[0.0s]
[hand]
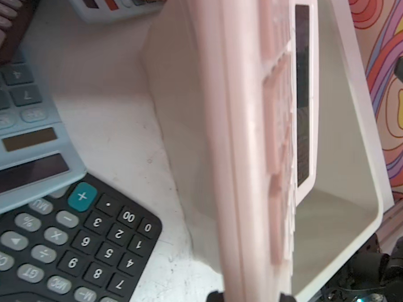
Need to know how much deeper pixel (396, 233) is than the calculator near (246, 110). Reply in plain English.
56.4 centimeters behind.

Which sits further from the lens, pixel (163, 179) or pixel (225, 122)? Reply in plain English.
Farther: pixel (163, 179)

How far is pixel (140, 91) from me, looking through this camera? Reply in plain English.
It's roughly 35.7 centimeters from the lens.

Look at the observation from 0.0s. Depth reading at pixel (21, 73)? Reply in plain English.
Its depth is about 28.5 centimeters.

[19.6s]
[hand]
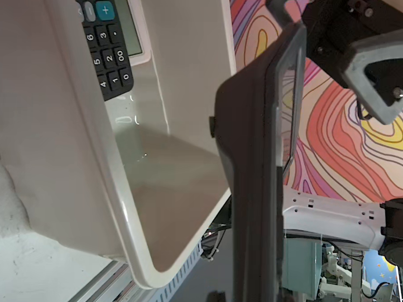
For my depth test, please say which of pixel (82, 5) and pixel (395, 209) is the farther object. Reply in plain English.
Looks like pixel (395, 209).

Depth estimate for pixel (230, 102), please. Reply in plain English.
The depth is 10.8 centimeters.

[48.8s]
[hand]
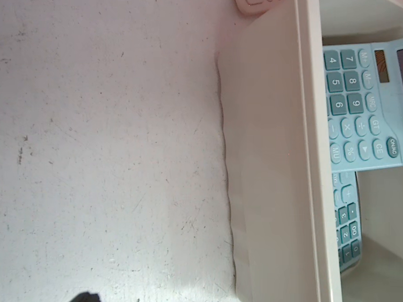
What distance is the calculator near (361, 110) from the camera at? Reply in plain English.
Estimated at 26.6 centimeters.

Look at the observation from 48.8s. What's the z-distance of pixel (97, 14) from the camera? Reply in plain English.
Pixel (97, 14) sits about 25.6 centimeters away.

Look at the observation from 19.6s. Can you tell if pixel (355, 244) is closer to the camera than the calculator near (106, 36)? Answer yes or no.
No

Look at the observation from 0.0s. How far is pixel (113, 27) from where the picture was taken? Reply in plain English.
That's 35.3 centimeters.

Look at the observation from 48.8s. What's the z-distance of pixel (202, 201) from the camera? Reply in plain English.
Roughly 29.7 centimeters.

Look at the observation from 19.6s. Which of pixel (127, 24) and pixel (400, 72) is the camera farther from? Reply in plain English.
Farther: pixel (127, 24)

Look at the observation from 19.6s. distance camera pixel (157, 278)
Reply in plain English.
25.8 centimeters.

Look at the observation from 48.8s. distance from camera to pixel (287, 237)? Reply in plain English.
21.2 centimeters from the camera.

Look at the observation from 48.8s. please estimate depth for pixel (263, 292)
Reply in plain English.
It's 25.3 centimeters away.

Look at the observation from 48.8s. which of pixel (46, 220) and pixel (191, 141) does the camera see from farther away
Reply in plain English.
My answer is pixel (191, 141).

